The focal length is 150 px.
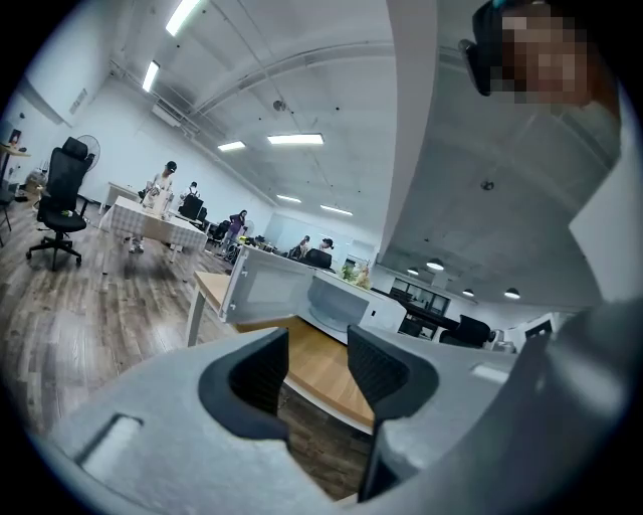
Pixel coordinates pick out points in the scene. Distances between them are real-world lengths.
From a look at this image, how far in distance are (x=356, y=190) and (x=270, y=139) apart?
276.1cm

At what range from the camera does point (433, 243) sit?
4.060 meters

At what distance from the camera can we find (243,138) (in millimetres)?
3343

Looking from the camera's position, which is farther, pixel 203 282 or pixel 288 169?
pixel 288 169

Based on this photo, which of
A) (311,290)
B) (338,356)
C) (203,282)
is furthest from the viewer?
(311,290)

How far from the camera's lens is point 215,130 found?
3061 mm

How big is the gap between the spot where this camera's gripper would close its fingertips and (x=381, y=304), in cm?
48.9

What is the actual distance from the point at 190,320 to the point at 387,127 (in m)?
3.461

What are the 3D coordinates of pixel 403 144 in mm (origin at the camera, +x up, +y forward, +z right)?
(886, 965, 663)

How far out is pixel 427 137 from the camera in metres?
1.643

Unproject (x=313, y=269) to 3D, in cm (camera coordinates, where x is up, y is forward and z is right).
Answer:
(-6.5, 68.3, -3.0)

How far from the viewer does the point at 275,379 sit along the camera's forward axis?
0.075m

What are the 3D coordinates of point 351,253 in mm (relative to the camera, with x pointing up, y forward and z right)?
(30, 5595, 1145)

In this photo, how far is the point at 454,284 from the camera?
4784 millimetres

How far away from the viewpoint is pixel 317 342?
536mm

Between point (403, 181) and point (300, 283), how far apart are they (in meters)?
1.531

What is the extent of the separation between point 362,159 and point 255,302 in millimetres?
3660

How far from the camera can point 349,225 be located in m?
5.753

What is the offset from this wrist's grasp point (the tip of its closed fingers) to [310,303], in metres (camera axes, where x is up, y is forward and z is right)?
(-0.212, 0.693, -0.061)

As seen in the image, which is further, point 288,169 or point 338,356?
point 288,169

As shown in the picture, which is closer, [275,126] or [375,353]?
[375,353]

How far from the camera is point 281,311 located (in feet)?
1.961

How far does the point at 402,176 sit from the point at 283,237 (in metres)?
5.001

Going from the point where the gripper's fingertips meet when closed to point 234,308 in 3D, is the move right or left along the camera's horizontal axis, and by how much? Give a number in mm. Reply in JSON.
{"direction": "left", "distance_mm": 257}

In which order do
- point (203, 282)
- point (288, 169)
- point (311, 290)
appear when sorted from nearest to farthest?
point (203, 282) < point (311, 290) < point (288, 169)

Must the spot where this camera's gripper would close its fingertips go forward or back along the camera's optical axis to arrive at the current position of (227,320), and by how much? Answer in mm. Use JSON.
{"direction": "forward", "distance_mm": 272}

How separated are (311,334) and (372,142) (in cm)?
336.4
